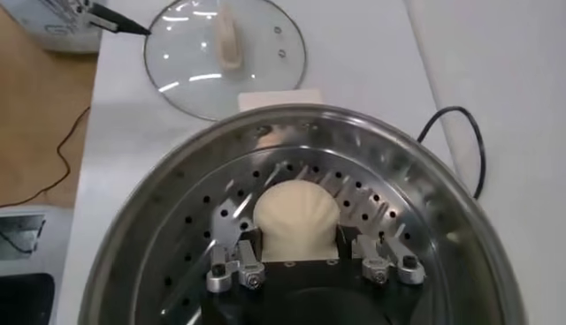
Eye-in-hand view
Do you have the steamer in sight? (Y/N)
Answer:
Y
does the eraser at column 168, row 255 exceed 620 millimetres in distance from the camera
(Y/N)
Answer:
I can't find the eraser in this picture.
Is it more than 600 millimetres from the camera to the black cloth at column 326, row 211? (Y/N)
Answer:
I don't see any black cloth in this image.
